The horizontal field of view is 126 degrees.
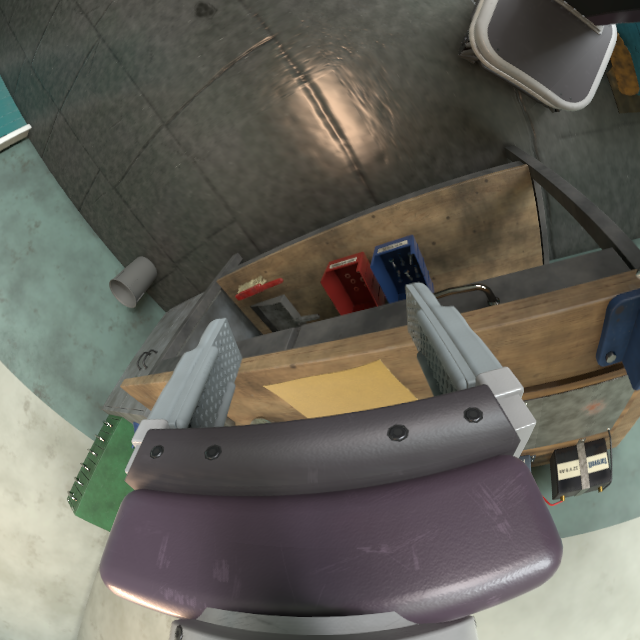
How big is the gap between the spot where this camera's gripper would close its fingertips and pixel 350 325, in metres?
0.39

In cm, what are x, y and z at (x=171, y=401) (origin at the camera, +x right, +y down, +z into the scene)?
(-5.5, 3.0, 9.5)

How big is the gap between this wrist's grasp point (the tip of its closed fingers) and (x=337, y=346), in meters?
0.27

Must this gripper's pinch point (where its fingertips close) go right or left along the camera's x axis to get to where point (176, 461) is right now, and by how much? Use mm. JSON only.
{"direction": "left", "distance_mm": 35}

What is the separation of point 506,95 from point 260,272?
1.19 meters

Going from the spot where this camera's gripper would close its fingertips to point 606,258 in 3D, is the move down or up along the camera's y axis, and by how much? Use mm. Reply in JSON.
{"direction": "up", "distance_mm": 101}

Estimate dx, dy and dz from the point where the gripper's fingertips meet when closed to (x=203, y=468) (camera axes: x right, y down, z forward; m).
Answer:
(-0.026, 0.032, -0.096)

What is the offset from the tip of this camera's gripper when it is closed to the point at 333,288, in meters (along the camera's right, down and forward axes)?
(0.050, -0.117, 0.902)

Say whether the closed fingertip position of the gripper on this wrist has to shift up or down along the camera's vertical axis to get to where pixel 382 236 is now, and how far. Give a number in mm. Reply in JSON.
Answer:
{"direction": "up", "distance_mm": 283}

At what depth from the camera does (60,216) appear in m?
1.33

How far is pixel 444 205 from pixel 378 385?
655 millimetres

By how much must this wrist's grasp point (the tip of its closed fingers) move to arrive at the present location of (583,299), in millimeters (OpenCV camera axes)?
(309, -26, 87)

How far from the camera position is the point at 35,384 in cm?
108.1

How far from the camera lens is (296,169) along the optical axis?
106.6 centimetres

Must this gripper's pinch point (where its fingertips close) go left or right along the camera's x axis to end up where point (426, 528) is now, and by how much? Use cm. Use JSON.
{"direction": "right", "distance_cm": 1.9}

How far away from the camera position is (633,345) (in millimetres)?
210

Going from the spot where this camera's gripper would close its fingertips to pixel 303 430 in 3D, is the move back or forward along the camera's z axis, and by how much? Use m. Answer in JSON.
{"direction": "back", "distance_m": 0.090}

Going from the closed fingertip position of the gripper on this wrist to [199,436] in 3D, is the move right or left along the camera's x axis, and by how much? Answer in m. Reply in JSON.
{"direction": "left", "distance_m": 0.030}

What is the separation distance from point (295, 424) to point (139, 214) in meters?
1.81

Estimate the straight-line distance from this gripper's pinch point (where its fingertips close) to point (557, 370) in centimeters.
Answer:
38.6
